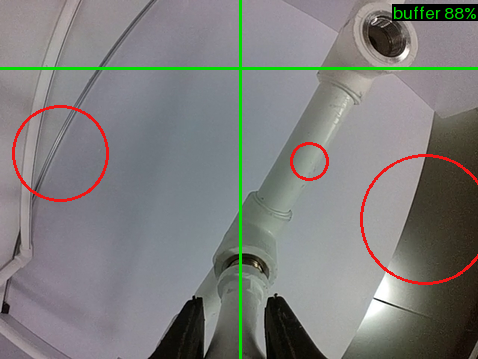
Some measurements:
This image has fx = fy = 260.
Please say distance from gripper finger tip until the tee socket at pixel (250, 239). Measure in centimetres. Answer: Around 5.5 cm.
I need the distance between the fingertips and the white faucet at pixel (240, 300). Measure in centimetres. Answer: Around 1.2 cm.
